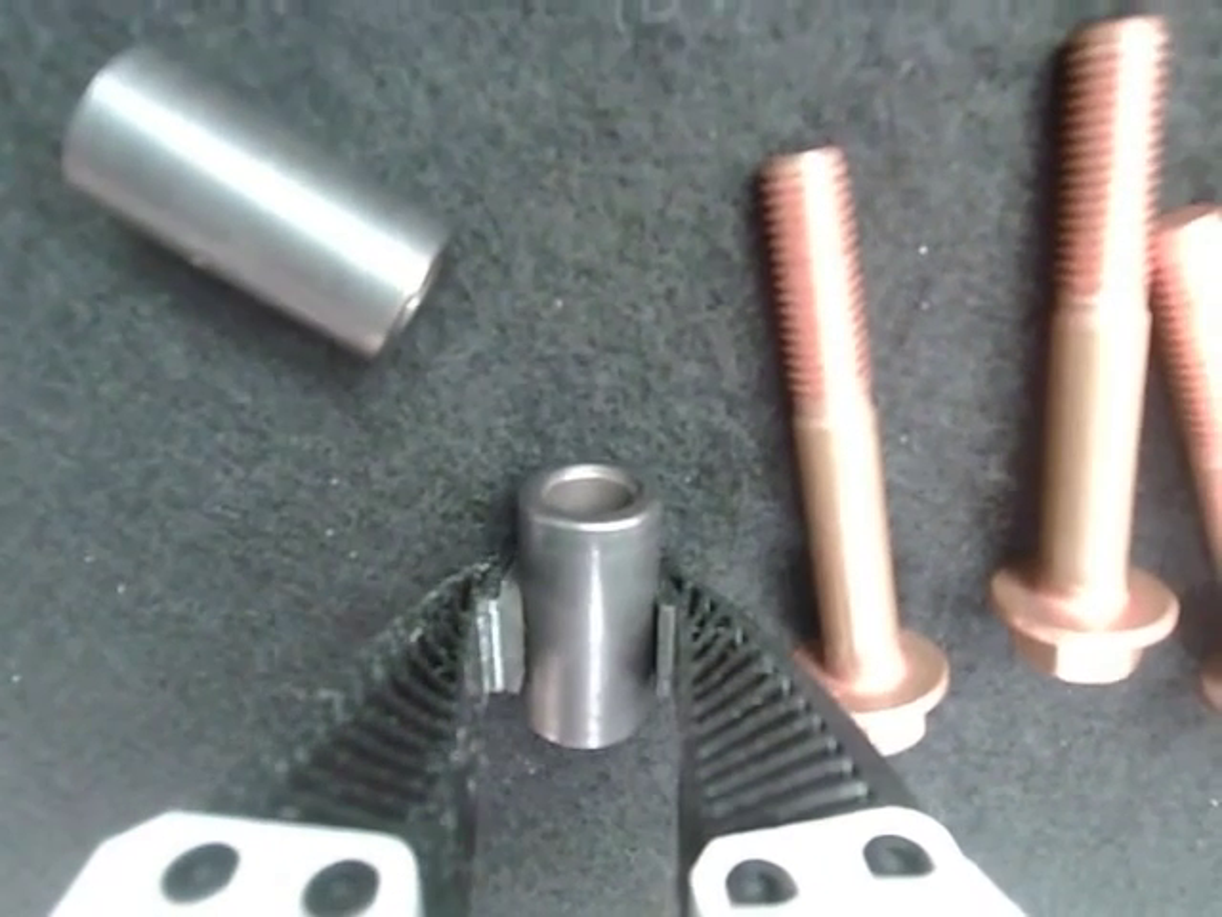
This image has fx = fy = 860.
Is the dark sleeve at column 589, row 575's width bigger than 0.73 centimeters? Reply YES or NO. YES
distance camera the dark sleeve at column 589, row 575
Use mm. It's about 111 millimeters away.
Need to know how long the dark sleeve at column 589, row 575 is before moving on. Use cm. Best guess, 4 centimeters.
